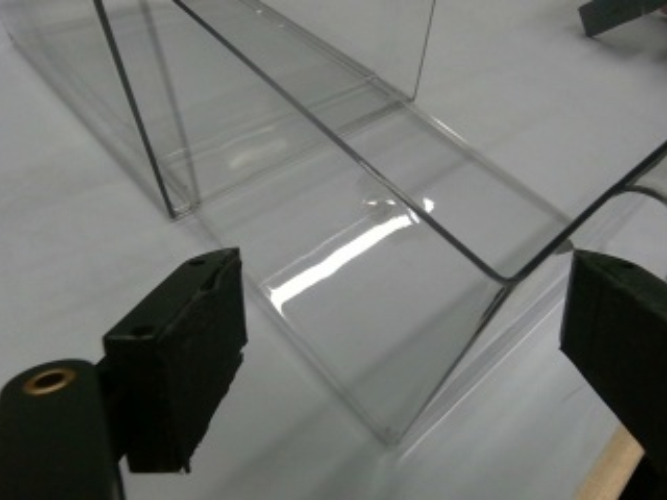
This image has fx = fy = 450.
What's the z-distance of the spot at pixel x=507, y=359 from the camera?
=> 0.163 m from the camera.
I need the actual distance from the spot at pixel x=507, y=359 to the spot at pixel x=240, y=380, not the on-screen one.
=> Somewhere around 0.096 m.
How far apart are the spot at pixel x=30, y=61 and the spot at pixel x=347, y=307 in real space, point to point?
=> Estimated: 0.240 m.
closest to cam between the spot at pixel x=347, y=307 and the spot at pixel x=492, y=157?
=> Pretty sure it's the spot at pixel x=347, y=307.
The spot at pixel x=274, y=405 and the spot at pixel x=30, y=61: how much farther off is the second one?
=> The spot at pixel x=30, y=61 is 0.118 m farther back.
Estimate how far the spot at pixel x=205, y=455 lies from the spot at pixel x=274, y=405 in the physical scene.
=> I'd say 0.025 m.
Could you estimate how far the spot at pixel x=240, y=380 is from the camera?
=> The camera is 0.154 m from the spot at pixel x=240, y=380.
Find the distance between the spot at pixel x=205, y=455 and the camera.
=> I'd estimate 0.139 m.
